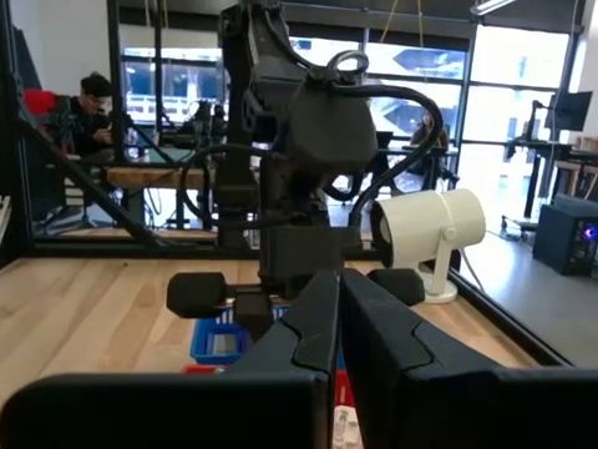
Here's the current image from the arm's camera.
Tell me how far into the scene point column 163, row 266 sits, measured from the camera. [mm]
698 mm
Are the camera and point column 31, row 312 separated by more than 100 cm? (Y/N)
N
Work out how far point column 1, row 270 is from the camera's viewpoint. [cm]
64.6 cm
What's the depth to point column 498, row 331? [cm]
53.2 cm
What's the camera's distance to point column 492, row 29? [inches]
165.2 in
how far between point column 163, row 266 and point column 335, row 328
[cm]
66.8 cm
